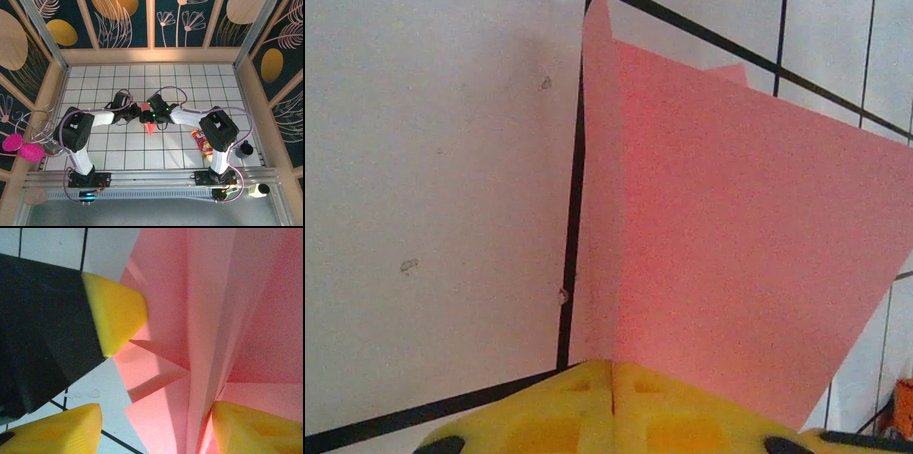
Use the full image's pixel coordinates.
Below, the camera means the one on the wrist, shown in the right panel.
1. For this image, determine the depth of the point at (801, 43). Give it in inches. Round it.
8
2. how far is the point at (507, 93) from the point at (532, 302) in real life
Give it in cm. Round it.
5
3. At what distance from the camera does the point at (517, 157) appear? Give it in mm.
106
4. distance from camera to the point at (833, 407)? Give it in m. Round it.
0.28
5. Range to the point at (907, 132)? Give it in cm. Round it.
33
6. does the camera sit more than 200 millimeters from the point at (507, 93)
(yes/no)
no
